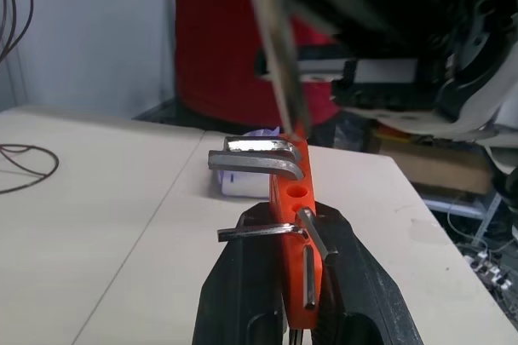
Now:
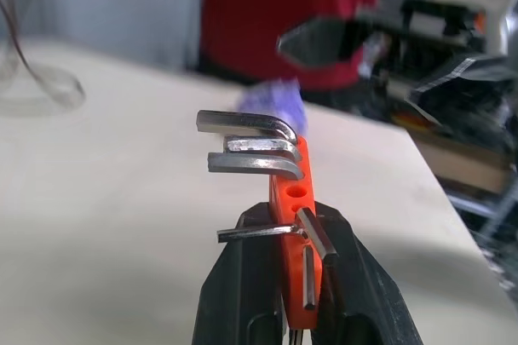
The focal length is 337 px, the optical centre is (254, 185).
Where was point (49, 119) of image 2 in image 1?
[27, 207]
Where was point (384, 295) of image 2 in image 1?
on the gripper
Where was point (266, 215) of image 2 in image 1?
on the gripper
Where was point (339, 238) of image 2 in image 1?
on the gripper
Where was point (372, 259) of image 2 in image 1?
on the gripper
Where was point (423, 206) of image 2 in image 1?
[420, 242]
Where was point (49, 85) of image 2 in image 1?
[24, 166]
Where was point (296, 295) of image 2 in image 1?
on the gripper
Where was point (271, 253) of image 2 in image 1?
on the gripper
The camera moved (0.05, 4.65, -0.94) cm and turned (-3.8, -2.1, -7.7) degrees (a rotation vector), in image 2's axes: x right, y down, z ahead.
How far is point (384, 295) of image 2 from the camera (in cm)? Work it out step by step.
Same point in image 1: it moves with the camera, so can't triangulate
Depth by eye: about 6.3 cm
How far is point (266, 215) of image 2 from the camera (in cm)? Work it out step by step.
Same point in image 1: it moves with the camera, so can't triangulate
Depth by eye: about 8.4 cm
